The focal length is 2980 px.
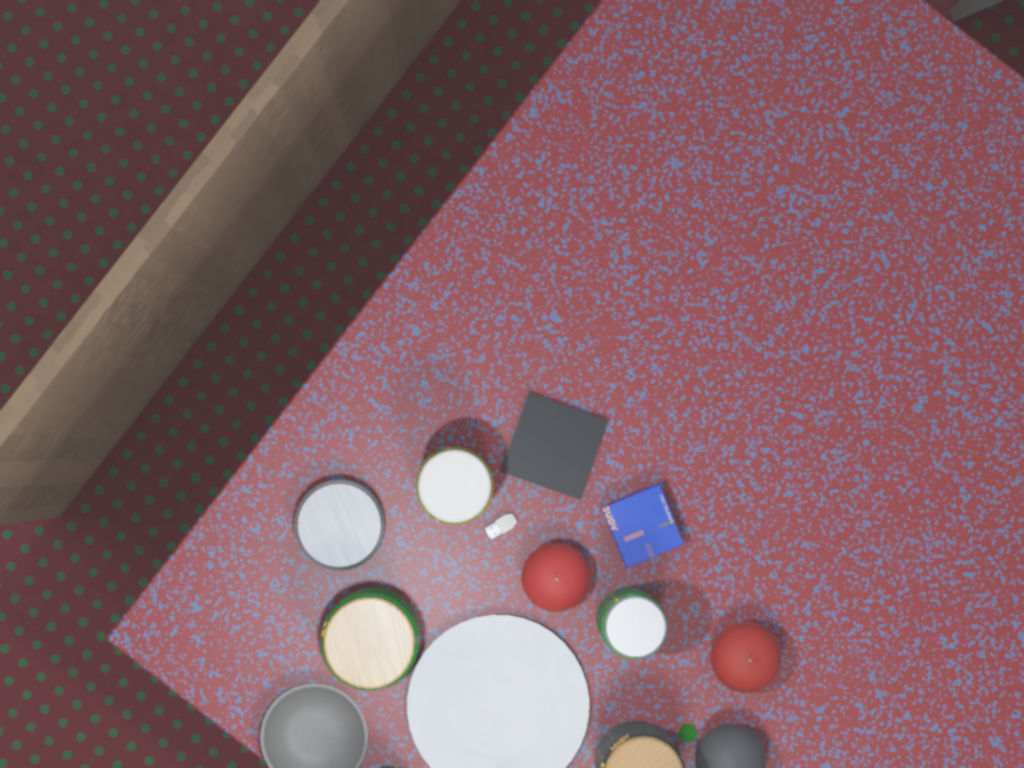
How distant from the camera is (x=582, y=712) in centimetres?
280.2

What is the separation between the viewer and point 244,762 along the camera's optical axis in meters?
3.548

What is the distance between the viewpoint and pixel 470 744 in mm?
2811

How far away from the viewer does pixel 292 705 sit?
9.197 ft

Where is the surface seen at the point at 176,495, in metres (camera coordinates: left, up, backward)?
(0.400, -0.133, -3.554)

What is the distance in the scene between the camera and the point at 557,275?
2827 mm

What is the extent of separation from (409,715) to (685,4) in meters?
0.723

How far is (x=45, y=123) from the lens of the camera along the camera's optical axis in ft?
11.691

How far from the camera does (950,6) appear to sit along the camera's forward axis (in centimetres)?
358.1

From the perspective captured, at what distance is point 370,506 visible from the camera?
278.4 cm

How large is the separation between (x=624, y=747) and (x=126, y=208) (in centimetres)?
117.9

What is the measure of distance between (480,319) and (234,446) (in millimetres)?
803

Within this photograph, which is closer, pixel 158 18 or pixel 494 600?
pixel 494 600

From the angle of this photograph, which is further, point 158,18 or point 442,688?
point 158,18

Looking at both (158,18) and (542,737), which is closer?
(542,737)

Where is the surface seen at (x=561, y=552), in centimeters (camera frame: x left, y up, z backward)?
(-4.6, -15.7, -277.0)

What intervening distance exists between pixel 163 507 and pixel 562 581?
91.9 centimetres
